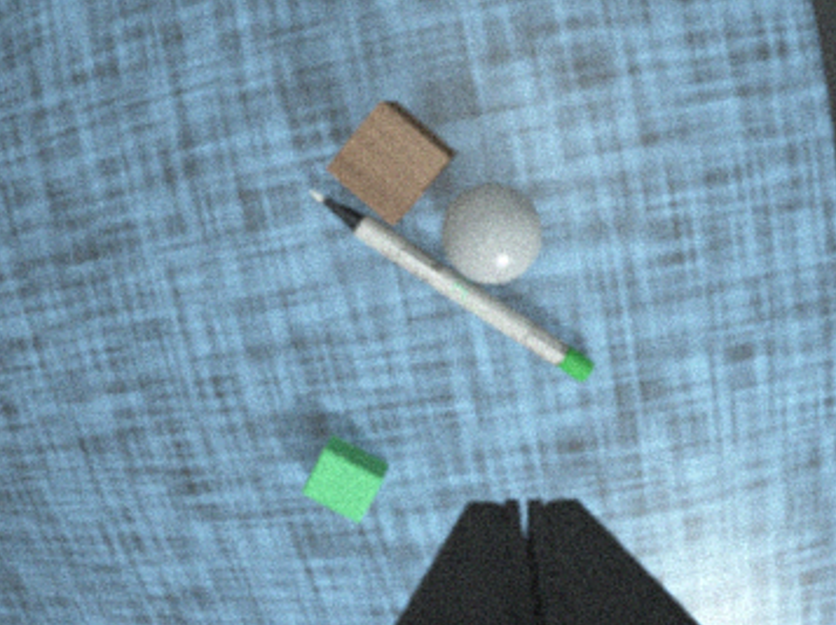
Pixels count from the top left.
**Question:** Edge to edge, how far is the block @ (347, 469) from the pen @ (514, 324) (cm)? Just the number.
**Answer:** 8.6

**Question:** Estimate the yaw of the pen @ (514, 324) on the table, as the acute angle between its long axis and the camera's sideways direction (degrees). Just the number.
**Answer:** 32

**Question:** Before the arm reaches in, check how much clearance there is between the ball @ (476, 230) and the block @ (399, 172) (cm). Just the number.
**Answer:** 1.1

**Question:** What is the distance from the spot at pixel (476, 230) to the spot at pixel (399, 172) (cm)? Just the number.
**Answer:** 3.6

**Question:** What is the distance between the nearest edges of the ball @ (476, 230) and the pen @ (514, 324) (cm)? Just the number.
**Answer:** 0.8

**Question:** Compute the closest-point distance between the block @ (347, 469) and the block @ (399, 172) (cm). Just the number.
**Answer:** 11.0

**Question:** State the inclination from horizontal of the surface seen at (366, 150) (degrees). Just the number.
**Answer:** 0

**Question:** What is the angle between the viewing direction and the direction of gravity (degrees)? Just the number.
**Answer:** 18

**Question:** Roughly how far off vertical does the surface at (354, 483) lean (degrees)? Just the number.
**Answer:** 89

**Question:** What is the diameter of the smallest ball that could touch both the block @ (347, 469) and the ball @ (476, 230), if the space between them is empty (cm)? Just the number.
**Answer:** 10.3

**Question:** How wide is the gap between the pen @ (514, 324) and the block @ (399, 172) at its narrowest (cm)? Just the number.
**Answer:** 0.8

